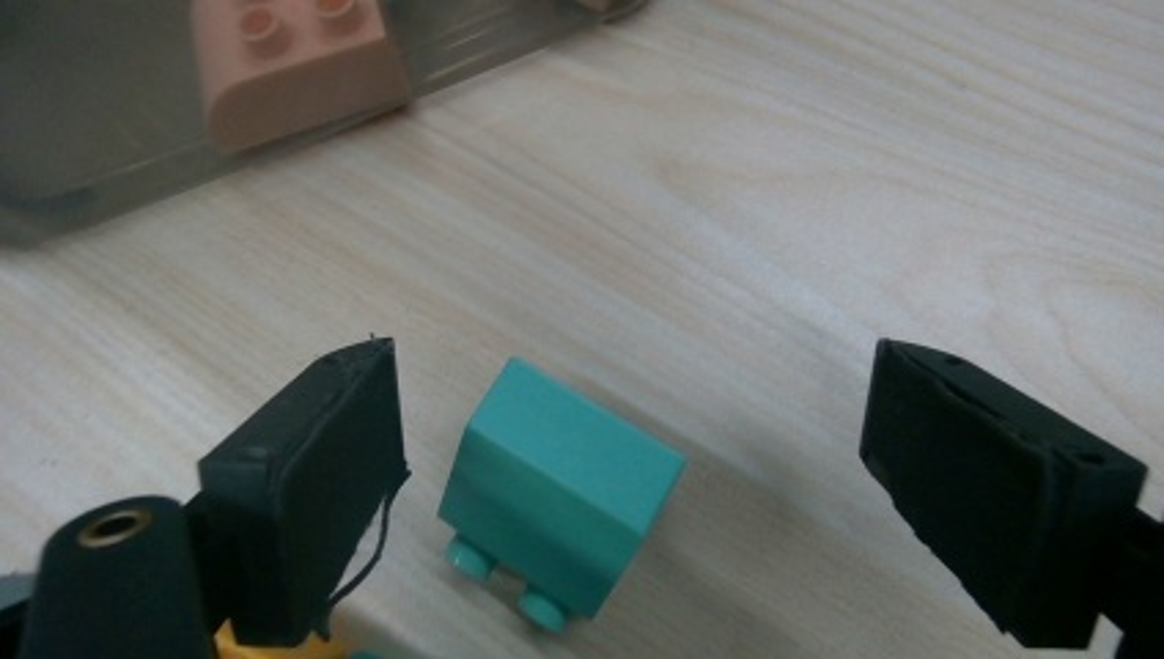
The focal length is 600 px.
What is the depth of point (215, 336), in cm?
13.3
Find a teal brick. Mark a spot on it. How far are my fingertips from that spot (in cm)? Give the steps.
Where the fingertips would meet: pixel (628, 364), depth: about 11.2 cm
Teal brick: pixel (564, 484), depth: about 9.5 cm
Forward = object depth - fingertip depth = 9.5 - 11.2 = -1.7 cm
Right of the fingertips: about -1.1 cm
Down from the fingertips: about 1.8 cm
Straight-line distance = sqrt(forward^2 + right^2 + down^2) = sqrt((-1.7)^2 + (-1.1)^2 + 1.8^2) = 2.7 cm
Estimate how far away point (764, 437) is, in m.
0.12
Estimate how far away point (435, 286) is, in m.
0.13
